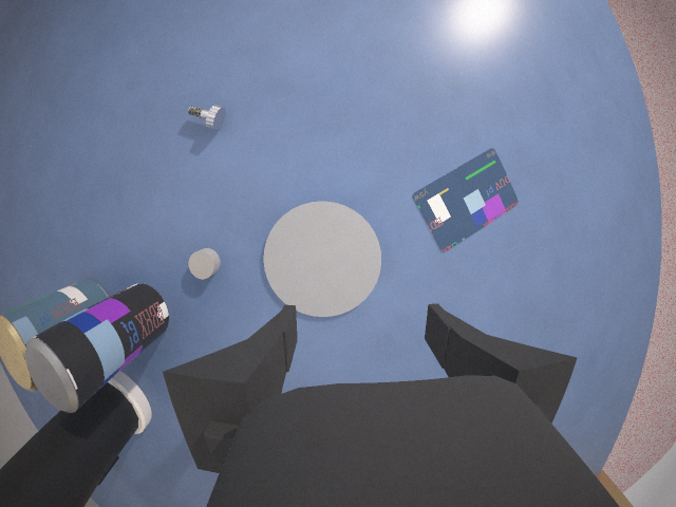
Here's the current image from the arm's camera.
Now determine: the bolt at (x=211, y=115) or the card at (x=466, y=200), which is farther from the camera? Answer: the card
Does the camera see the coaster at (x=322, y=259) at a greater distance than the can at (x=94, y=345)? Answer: yes
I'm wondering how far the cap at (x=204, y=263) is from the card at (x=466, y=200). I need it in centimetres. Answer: 21.3 centimetres
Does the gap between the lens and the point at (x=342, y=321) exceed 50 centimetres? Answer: no
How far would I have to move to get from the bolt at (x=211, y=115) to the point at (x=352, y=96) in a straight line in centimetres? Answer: 10.7 centimetres
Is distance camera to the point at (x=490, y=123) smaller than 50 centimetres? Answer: yes
